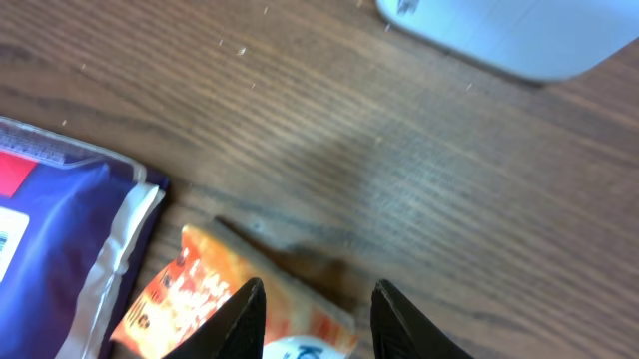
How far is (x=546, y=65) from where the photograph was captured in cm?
13.0

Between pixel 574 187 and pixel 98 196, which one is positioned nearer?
pixel 98 196

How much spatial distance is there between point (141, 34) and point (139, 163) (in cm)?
6.2

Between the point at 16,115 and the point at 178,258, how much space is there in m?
0.117

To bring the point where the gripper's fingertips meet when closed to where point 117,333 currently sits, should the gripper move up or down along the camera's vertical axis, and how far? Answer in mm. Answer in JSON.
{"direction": "down", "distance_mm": 19}

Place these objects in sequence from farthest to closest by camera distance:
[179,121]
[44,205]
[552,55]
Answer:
[179,121] → [552,55] → [44,205]

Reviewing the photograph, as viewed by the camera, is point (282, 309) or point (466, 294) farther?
point (466, 294)

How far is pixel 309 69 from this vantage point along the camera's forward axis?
148 millimetres

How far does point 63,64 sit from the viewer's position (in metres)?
0.155

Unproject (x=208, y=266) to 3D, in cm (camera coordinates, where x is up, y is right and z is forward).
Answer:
(-3.1, -3.8, 11.3)

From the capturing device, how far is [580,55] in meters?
0.118

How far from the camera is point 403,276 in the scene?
0.451 feet

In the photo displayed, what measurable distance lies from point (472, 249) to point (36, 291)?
15.4 cm

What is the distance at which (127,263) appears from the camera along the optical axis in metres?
0.125

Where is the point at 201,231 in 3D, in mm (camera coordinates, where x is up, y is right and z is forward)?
(-20, -44, 122)

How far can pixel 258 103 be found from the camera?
0.148 meters

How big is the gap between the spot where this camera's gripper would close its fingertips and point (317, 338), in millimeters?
25

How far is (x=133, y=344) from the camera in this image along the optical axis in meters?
0.111

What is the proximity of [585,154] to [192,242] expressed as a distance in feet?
0.545

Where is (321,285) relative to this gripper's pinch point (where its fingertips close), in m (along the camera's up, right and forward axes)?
(-0.011, 0.002, 0.044)

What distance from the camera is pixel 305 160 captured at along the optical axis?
0.473 ft

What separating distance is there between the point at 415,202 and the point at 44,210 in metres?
0.130

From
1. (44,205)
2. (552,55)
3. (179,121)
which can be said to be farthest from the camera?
(179,121)

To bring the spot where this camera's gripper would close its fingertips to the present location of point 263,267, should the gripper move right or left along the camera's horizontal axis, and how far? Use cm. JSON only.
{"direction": "left", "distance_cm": 2.0}

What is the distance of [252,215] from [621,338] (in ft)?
0.527

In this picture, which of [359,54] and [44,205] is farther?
[359,54]

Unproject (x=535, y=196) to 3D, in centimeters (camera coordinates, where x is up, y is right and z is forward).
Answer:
(-0.8, 9.4, 13.8)
